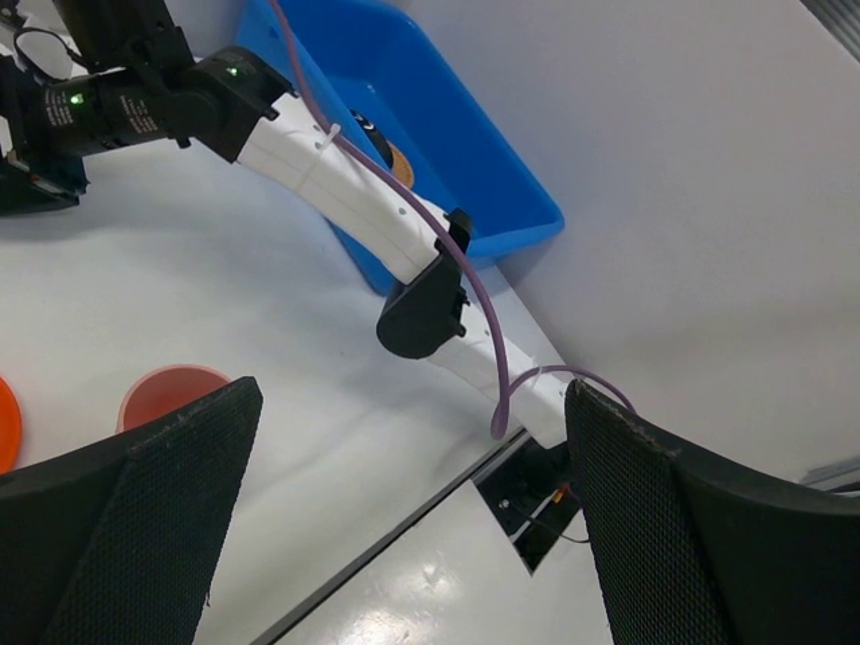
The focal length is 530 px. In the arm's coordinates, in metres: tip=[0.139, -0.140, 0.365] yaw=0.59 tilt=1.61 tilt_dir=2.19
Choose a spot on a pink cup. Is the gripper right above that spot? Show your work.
Pink cup: pixel (168, 395)
Where the gripper would land: (123, 626)
Offset right in the image ≈ -0.038 m, after correcting for the viewing angle (in raw pixels, the point is right of the landing spot)
Offset up in the image ≈ 0.128 m
Image right, in the arm's axes = (cos(yaw), sin(yaw)) = (cos(0.59), sin(0.59)) = (0.831, 0.556)
Image up, in the arm's axes = (-sin(yaw), cos(yaw)) = (-0.556, 0.831)
Move = offset right · image right + offset up · image up = -0.038 · (0.831, 0.556) + 0.128 · (-0.556, 0.831) = (-0.103, 0.085) m
Target = tip + move = (0.139, -0.140) + (-0.103, 0.085) = (0.036, -0.055) m
Distance to move = √((-0.103)² + 0.085²) = 0.134 m
Lined up (within 0.02 m)? 0.134 ≥ 0.02, so no
